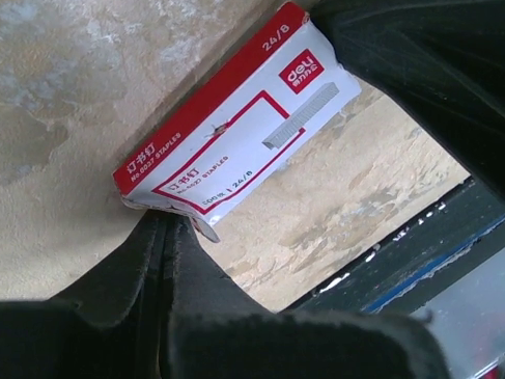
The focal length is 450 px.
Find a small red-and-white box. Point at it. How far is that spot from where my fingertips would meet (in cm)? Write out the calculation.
Where the fingertips would meet: pixel (168, 215), depth ≈ 14.8 cm
Small red-and-white box: pixel (278, 90), depth ≈ 12.0 cm
Ahead = object depth - fingertip depth = 12.0 - 14.8 = -2.8 cm
Right of the fingertips ≈ 3.1 cm
Down from the fingertips ≈ -3.8 cm
Straight-line distance = sqrt(ahead^2 + right^2 + down^2) = sqrt((-2.8)^2 + 3.1^2 + (-3.8)^2) = 5.6 cm
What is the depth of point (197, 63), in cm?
12.1
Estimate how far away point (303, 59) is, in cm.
11.7
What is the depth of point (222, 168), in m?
0.129
